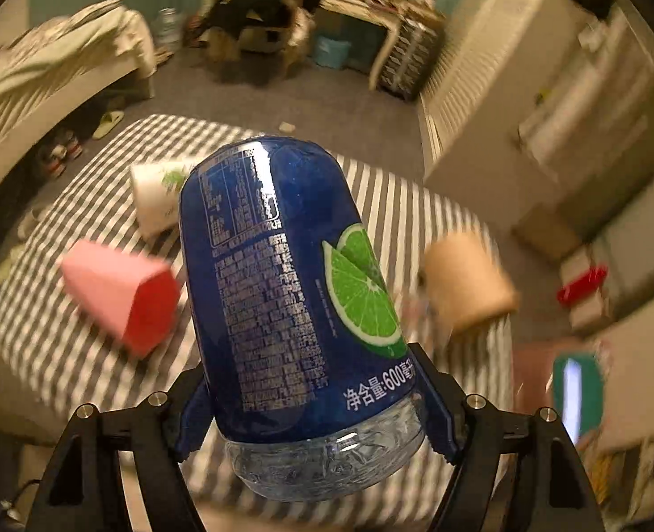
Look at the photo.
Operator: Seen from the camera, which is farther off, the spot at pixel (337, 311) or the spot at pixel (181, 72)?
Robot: The spot at pixel (181, 72).
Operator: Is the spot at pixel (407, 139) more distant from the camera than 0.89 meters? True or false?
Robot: True.
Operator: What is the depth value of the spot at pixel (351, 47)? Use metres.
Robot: About 1.866 meters.
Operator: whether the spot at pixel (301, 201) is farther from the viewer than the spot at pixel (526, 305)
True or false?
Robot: False.
